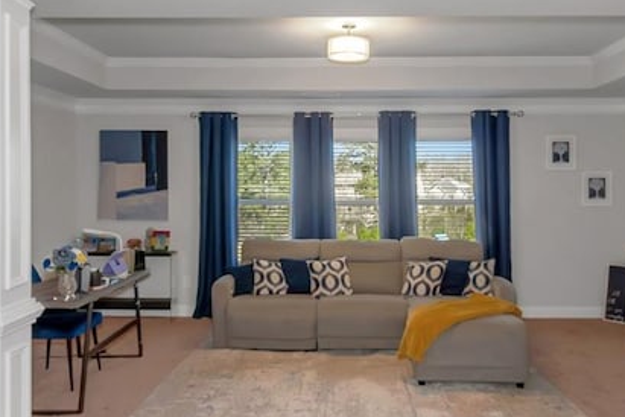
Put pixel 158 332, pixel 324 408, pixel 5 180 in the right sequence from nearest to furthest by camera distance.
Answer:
pixel 5 180, pixel 324 408, pixel 158 332

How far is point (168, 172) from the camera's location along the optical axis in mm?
7660

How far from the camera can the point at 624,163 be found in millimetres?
7545

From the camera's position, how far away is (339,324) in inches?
236

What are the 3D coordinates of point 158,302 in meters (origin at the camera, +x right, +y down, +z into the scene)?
(-1.74, 1.06, 7.63)

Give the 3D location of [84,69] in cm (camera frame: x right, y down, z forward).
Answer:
(-208, -127, 617)

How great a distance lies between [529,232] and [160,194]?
164 inches

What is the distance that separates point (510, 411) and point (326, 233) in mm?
3426

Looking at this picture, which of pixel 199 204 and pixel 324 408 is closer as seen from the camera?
pixel 324 408

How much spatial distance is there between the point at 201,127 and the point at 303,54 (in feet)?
5.42

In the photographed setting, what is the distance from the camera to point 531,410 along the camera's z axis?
446 cm

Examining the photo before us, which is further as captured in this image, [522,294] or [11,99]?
[522,294]

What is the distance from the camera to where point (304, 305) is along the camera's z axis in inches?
238

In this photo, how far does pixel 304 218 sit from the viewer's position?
7507mm

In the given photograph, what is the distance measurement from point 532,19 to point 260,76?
2674mm

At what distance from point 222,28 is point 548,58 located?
3.24 metres

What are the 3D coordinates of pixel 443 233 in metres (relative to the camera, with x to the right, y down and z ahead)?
(1.47, 0.28, 7.63)

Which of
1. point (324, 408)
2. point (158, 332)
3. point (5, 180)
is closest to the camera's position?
point (5, 180)

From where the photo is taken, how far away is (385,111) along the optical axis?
748 centimetres

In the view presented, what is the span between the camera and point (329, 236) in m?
7.49

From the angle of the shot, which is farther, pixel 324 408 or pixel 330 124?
pixel 330 124

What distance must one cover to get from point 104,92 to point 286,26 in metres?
2.47

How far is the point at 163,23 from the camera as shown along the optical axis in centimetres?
526
